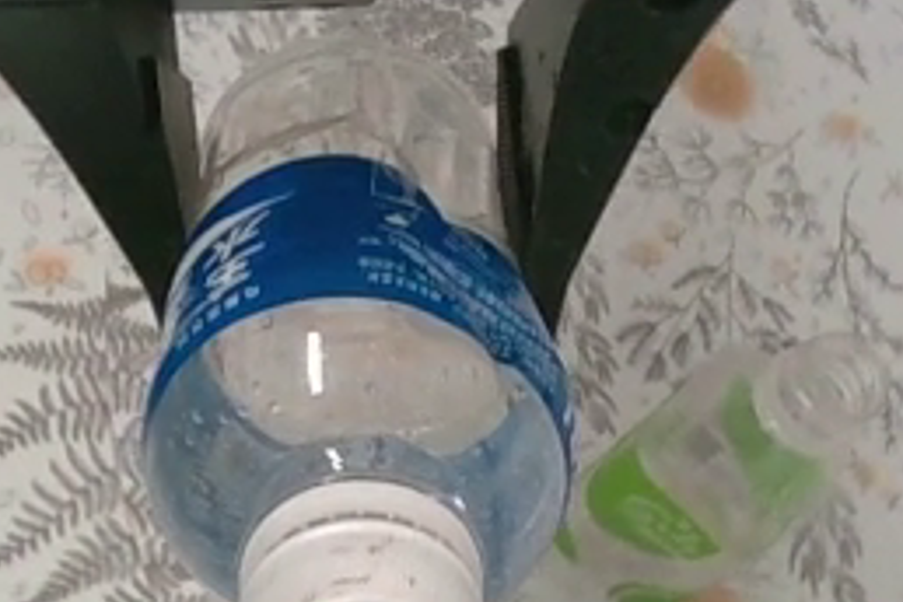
Q: After swapping the positions of the Pocari Sweat bottle at (x=344, y=365) and the green-tinted bottle at (x=712, y=488) in an editor, which side of the Pocari Sweat bottle at (x=344, y=365) is the green-tinted bottle at (x=712, y=488) on, left or right?
A: left
Q: Suppose the camera were aimed squarely at the green-tinted bottle at (x=712, y=488). Which way, right or left, should it pan to center the Pocari Sweat bottle at (x=344, y=365)?
A: left
Q: Which has less clearance from the photo's top edge, the green-tinted bottle at (x=712, y=488) or the Pocari Sweat bottle at (x=344, y=365)?
A: the Pocari Sweat bottle
